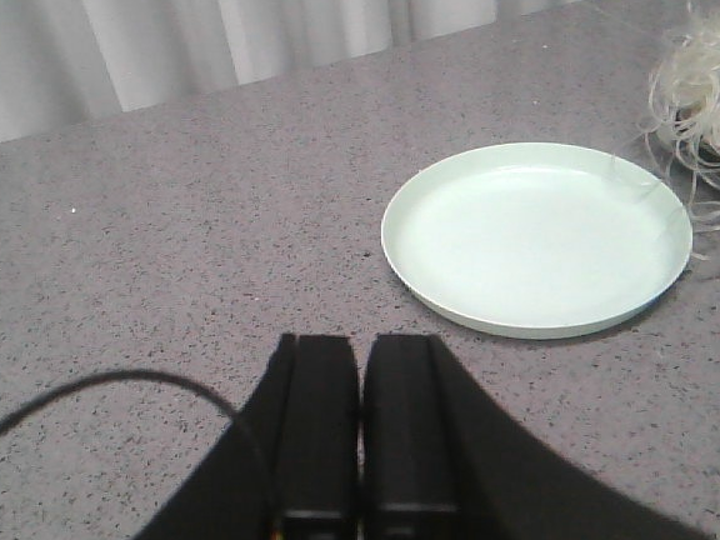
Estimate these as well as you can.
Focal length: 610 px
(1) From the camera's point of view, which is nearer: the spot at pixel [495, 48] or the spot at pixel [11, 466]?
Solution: the spot at pixel [11, 466]
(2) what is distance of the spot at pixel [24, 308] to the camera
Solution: approximately 429 millimeters
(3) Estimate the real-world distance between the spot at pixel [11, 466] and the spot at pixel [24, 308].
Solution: approximately 134 millimeters
